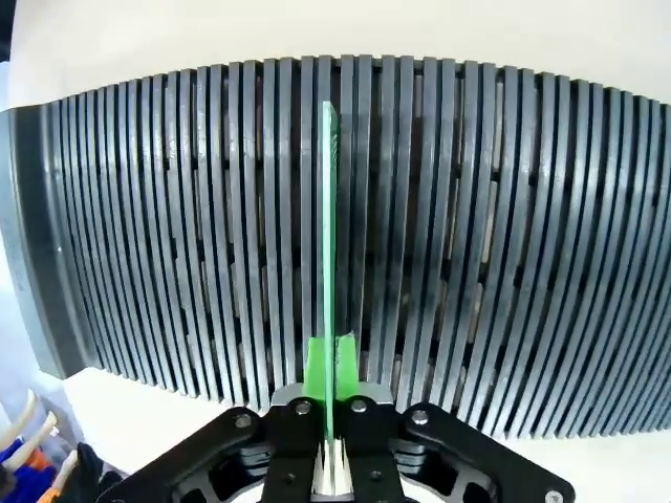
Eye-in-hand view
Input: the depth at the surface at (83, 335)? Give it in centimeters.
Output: 21.1 centimeters
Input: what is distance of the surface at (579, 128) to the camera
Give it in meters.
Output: 0.123 meters
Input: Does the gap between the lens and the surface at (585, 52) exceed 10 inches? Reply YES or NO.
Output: NO
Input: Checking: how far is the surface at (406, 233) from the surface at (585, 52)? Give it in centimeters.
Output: 12.2 centimeters
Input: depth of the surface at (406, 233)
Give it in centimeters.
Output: 15.5 centimeters
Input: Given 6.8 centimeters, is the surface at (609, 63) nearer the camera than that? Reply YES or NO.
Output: NO
